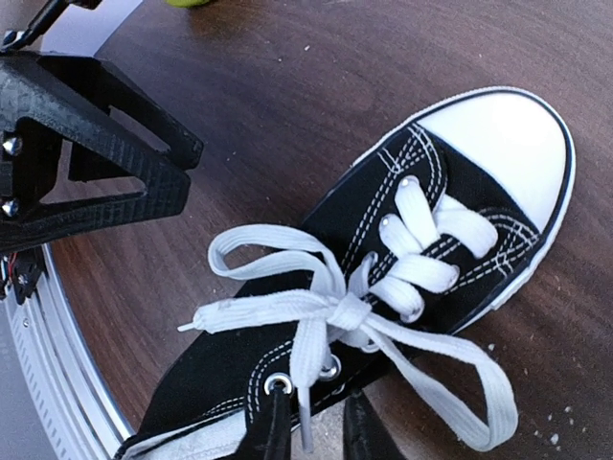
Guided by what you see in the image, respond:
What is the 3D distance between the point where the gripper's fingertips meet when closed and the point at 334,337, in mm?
23

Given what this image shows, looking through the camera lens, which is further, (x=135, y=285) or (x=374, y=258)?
(x=135, y=285)

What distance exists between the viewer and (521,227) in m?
0.10

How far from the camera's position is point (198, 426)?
114 mm

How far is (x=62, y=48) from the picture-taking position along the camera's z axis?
337 mm

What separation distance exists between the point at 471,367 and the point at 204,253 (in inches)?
6.30

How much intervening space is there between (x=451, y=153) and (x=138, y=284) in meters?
0.21

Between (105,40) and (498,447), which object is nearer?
(498,447)

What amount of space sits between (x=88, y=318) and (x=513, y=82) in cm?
34.8

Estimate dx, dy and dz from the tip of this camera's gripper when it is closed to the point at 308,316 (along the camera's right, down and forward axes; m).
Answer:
(-0.002, -0.030, -0.005)

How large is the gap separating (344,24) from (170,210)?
0.627ft

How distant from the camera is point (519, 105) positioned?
11.0 cm

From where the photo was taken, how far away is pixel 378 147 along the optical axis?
0.14 meters

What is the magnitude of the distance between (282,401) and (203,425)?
0.06m

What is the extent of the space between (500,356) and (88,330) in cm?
28.4

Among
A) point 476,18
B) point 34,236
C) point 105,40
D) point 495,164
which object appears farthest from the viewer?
point 105,40

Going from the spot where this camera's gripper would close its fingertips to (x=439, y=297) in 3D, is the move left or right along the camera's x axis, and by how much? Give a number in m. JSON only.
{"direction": "right", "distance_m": 0.043}

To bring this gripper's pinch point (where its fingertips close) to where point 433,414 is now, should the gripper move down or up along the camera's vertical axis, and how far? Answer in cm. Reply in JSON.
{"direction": "down", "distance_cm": 3.2}

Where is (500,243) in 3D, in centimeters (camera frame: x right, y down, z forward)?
(6.7, 0.6, 10.2)

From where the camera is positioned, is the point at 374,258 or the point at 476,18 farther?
the point at 476,18

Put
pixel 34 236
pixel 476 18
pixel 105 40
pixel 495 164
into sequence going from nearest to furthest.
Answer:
1. pixel 34 236
2. pixel 495 164
3. pixel 476 18
4. pixel 105 40

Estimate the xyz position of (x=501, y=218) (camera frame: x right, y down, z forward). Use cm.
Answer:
(6.6, -0.3, 10.0)

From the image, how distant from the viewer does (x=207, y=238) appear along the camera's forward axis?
0.19m

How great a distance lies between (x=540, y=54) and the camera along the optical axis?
0.15 meters

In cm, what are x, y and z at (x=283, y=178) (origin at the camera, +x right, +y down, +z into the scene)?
(-1.6, -2.8, 18.6)

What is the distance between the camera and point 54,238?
0.285 ft

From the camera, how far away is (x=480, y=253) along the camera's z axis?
96 mm
